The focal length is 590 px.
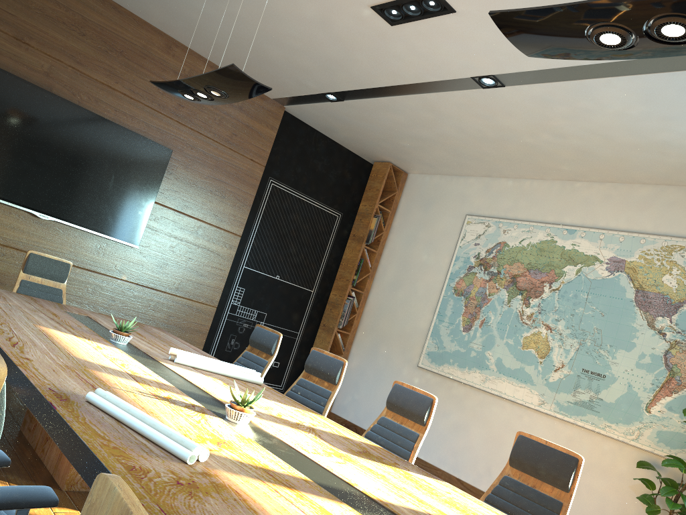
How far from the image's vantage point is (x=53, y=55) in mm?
5739

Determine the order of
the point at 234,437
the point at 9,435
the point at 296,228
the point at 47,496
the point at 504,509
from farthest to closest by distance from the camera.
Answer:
the point at 296,228
the point at 9,435
the point at 504,509
the point at 234,437
the point at 47,496

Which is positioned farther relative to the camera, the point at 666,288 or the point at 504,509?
the point at 666,288

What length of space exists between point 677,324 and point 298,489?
4.85 metres

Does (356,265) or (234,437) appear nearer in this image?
(234,437)

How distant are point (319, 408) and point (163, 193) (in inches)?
140

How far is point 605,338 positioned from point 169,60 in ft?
17.9

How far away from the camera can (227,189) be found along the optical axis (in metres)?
7.20

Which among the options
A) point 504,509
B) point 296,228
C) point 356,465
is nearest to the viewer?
point 356,465

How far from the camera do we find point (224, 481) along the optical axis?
6.12 feet

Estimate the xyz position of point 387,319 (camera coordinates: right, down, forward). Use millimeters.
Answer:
(614, 476, 8182)

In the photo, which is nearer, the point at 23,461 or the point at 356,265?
the point at 23,461

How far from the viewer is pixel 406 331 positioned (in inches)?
310

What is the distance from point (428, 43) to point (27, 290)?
3.92 m

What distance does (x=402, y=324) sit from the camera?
7.97m

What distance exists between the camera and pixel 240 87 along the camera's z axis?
3682 millimetres

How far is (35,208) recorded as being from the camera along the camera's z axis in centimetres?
580

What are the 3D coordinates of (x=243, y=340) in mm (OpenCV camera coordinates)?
(-1316, 731, 7849)

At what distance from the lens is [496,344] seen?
6861mm

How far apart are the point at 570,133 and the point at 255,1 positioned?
10.1 feet

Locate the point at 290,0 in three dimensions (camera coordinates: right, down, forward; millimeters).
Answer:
(-427, -2308, 4818)

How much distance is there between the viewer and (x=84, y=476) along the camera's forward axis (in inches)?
68.0

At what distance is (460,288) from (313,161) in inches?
104
